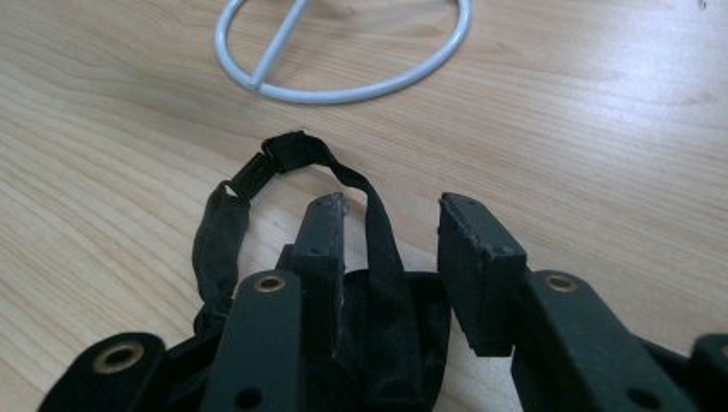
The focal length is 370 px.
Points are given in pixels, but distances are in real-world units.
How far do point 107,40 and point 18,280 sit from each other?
14.9 centimetres

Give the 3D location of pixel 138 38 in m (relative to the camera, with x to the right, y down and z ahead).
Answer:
(-0.130, -0.096, 0.214)

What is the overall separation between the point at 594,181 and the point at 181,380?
0.462 ft

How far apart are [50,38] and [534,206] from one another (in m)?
0.285

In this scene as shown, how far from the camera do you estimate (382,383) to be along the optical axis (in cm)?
9.1

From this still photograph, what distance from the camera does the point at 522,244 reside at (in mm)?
125

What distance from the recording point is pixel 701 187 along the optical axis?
0.129 metres

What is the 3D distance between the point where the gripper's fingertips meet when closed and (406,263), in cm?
2.0

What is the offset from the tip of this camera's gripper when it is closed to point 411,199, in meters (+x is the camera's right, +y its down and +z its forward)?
(0.009, -0.009, 0.027)

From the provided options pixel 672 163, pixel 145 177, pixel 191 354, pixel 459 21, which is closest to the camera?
pixel 191 354

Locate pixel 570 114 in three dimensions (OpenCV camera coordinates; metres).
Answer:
(0.085, -0.037, 0.152)

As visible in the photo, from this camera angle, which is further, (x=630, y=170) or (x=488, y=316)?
(x=630, y=170)

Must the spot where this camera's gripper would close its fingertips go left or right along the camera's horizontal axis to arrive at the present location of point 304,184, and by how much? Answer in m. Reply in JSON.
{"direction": "left", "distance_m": 0.032}

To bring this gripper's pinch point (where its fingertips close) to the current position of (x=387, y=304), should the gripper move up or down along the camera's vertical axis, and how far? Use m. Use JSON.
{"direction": "down", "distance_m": 0.020}

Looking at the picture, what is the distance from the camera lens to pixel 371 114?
0.534 ft

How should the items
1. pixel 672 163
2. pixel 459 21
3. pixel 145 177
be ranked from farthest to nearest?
pixel 459 21 → pixel 145 177 → pixel 672 163

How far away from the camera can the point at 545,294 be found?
0.065 meters

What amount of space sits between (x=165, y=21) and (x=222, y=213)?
0.528 ft

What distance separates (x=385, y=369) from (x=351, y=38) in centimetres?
16.2

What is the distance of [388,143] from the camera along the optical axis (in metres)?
0.154

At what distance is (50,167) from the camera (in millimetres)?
168

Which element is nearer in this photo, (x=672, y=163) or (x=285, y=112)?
(x=672, y=163)

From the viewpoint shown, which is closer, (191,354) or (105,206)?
(191,354)

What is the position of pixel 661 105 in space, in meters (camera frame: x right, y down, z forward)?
(0.120, -0.040, 0.149)

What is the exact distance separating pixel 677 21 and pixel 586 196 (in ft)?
0.375

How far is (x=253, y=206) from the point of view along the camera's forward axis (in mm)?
144

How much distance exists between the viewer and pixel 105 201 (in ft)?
0.504
